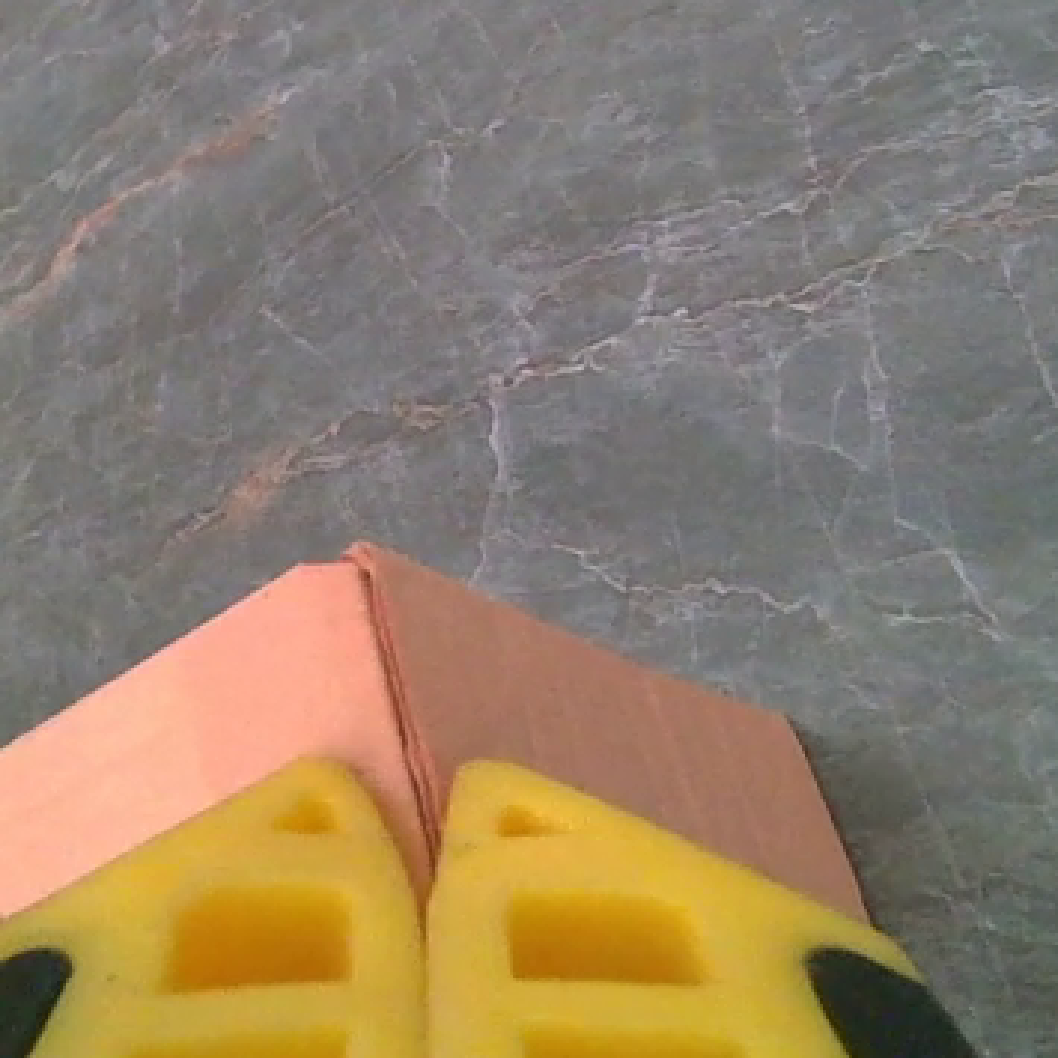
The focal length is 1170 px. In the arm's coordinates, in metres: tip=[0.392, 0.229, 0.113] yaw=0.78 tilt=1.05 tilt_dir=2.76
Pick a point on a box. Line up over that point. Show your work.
Box: at (368, 663)
Going straight down, the gripper lands at: (820, 875)
Gap right in the picture ≈ -0.001 m
Gap up in the picture ≈ 0.011 m
Picture right, in the arm's axes = (cos(yaw), sin(yaw)) = (cos(0.78), sin(0.78)) = (0.711, 0.703)
Picture up, in the arm's axes = (-sin(yaw), cos(yaw)) = (-0.703, 0.711)
Move = gap right · picture right + gap up · picture up = -0.001 · (0.711, 0.703) + 0.011 · (-0.703, 0.711) = (-0.008, 0.007) m
Goal = tip + move = (0.392, 0.229) + (-0.008, 0.007) = (0.384, 0.236) m
Length of the move = √((-0.008)² + 0.007²) = 0.011 m
Lined up before the move (within 0.02 m)? 0.011 < 0.02, so yes
